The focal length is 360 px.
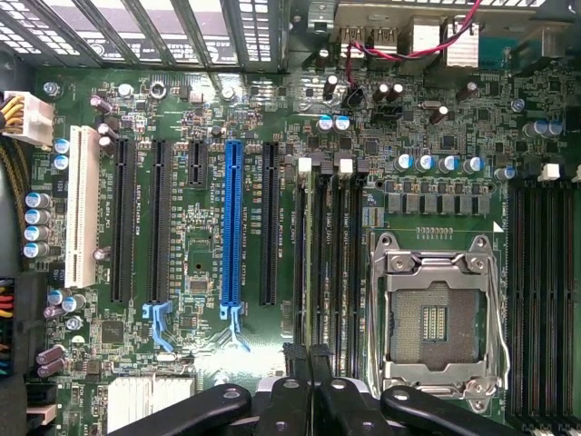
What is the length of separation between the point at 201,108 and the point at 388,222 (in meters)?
0.126

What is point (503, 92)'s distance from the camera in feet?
0.695

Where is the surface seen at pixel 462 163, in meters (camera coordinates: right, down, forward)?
(0.102, -0.034, 0.210)

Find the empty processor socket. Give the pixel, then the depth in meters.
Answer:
[434, 313], 0.204 meters

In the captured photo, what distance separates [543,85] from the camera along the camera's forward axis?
0.213 m

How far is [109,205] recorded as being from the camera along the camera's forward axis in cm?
20.2

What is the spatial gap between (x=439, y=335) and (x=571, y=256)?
9.2 centimetres

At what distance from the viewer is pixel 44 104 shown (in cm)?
19.3

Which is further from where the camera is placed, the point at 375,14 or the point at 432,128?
the point at 432,128

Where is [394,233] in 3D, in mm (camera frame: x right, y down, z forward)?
(60, 7, 207)

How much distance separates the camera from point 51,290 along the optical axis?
0.196 meters

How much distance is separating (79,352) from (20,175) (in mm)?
104

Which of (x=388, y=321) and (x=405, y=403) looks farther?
(x=388, y=321)

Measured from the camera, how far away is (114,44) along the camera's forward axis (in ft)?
0.590

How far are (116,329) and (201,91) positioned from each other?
0.143 metres

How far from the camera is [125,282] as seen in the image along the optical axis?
0.198 m

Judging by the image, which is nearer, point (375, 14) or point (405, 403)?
point (405, 403)

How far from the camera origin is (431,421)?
0.277 ft

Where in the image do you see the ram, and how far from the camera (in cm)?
[306,254], 20.2 cm
